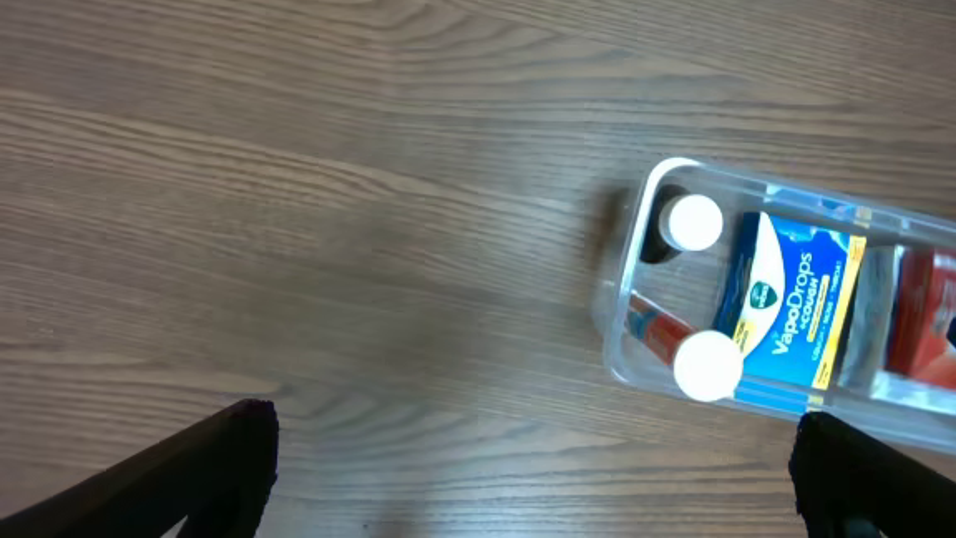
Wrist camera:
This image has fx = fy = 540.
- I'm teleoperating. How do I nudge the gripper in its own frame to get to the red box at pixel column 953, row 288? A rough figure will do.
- right 29 centimetres, down 12 centimetres and forward 24 centimetres
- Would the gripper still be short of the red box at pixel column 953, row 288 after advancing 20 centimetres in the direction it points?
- yes
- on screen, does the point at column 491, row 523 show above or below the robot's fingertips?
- below
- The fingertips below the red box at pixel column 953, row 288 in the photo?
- yes
